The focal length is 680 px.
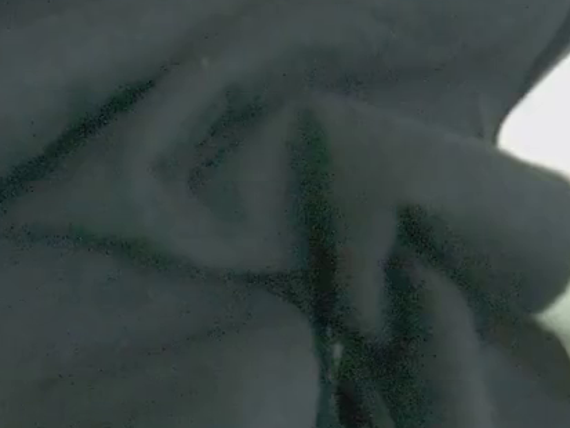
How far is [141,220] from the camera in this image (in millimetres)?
101

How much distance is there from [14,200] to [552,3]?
0.353 ft

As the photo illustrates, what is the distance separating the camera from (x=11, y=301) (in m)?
0.097

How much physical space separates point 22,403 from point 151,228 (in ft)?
0.101

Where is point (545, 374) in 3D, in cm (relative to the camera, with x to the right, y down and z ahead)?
(5.1, 3.1, 12.9)

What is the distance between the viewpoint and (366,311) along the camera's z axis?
107mm

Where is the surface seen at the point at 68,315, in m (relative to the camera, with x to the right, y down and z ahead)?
(-0.032, 0.015, 0.099)

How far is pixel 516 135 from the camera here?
0.141 m

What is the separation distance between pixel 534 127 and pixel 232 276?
0.076 m

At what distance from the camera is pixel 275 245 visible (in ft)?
0.358

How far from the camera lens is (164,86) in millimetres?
106

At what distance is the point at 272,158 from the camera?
11.0 cm

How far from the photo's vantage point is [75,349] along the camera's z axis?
9.6 cm

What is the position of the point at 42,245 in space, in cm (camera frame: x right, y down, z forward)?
(-3.7, 0.5, 10.2)

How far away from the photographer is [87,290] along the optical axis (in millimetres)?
101
